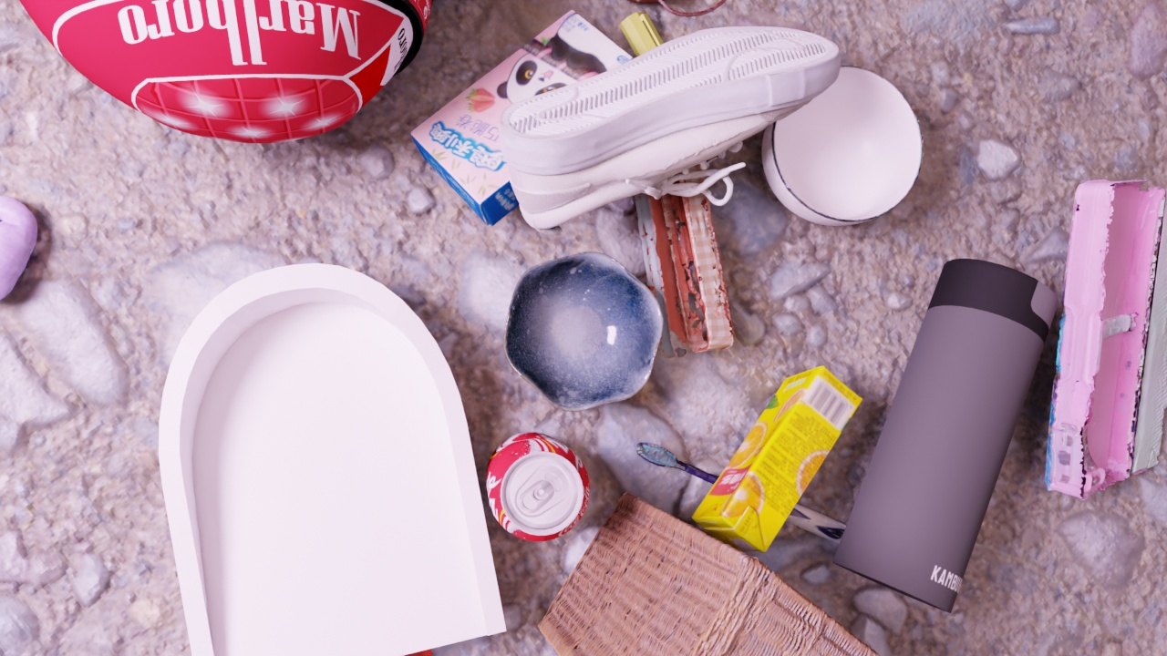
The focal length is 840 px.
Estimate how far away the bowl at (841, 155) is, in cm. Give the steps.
Opposite edges: (784, 206), (909, 104)
Real size across the line of sight ≈ 12.0 cm
Size in the image = sqrt((909 - 784)^2 + (206 - 104)^2) = 161 px
Depth = focal length * real size / size in the image = 840 * 12.0 / 161 = 62.6 cm
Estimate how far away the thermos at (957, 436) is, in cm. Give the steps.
Opposite edges: (1004, 266), (892, 588)
Real size across the line of sight ≈ 24.6 cm
Size in the image = sqrt((1004 - 892)^2 + (588 - 266)^2) = 341 px
Depth = focal length * real size / size in the image = 840 * 24.6 / 341 = 60.6 cm
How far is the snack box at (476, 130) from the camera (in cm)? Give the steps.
Opposite edges: (447, 183), (608, 36)
Real size across the line of sight ≈ 15.4 cm
Size in the image = sqrt((608 - 447)^2 + (183 - 36)^2) = 218 px
Depth = focal length * real size / size in the image = 840 * 15.4 / 218 = 59.3 cm
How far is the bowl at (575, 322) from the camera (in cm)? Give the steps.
Opposite edges: (506, 328), (663, 328)
Real size across the line of sight ≈ 11.1 cm
Size in the image = 663 - 506 = 157 px
Depth = focal length * real size / size in the image = 840 * 11.1 / 157 = 59.4 cm
